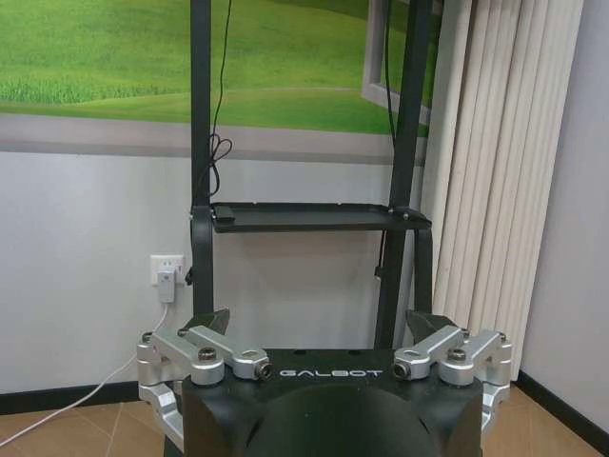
- measured depth of the wall socket near <166, 260> (millimetres): 987
- the spot at pixel <279, 116> distance from the wall socket near <166, 260> (millimetres): 483
- distance from camera to the spot at pixel <524, 150> (millimetres): 1012
